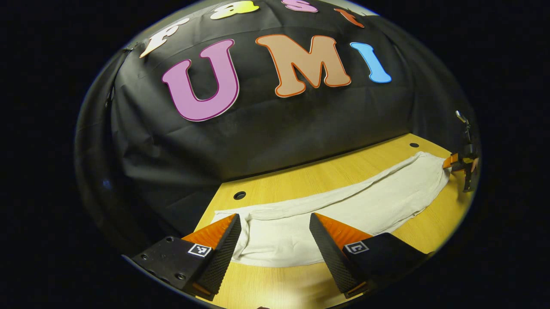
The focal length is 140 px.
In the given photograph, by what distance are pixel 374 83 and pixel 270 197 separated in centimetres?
68.4

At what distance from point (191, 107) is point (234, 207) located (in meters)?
0.417

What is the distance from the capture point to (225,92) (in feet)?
1.235

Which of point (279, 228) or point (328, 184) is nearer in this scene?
point (279, 228)

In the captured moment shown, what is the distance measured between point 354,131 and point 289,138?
0.905ft

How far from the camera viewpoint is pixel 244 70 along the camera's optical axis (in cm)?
34.8

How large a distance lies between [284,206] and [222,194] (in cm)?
29.1

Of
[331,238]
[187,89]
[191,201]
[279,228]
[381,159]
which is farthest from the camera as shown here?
[191,201]

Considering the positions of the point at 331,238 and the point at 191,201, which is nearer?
the point at 331,238

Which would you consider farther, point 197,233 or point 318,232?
point 318,232

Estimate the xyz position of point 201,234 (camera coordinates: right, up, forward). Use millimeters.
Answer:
(-64, -75, 89)

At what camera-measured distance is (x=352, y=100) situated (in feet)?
1.412

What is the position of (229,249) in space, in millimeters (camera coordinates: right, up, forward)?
(-40, -92, 89)

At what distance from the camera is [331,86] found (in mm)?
402

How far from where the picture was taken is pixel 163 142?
1.377 feet

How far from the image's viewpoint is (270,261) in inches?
8.04

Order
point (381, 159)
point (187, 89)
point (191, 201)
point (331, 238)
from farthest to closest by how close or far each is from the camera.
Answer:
point (191, 201)
point (381, 159)
point (187, 89)
point (331, 238)

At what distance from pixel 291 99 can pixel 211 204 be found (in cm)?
52.6

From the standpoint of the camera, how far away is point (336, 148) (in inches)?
20.73

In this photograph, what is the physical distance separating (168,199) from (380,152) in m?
1.023

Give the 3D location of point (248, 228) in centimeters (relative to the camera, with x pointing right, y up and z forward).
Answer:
(-7.2, -21.5, 32.0)

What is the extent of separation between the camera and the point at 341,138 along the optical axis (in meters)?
0.504

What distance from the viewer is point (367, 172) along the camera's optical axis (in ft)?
1.304
